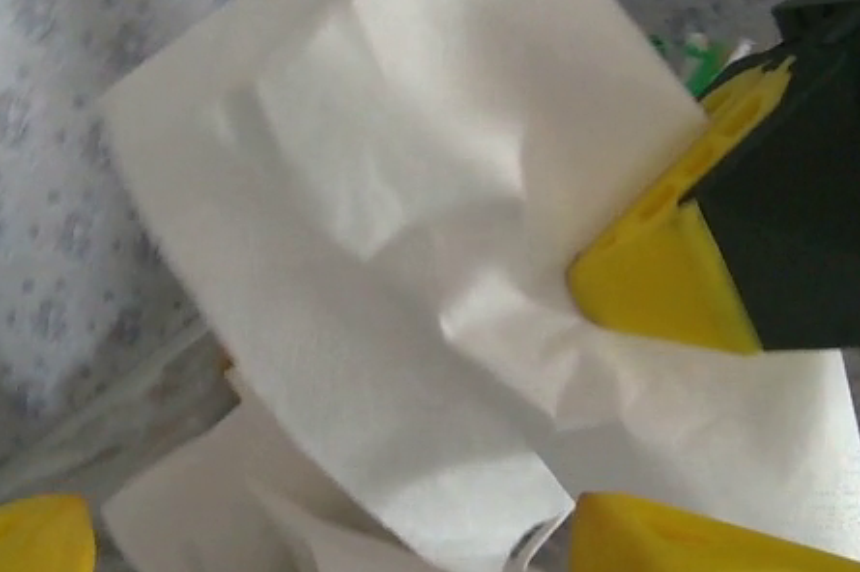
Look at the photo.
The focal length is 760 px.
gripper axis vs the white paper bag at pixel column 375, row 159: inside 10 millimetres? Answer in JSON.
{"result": false}
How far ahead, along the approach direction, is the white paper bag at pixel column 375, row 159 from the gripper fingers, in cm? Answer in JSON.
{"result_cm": 8.1}
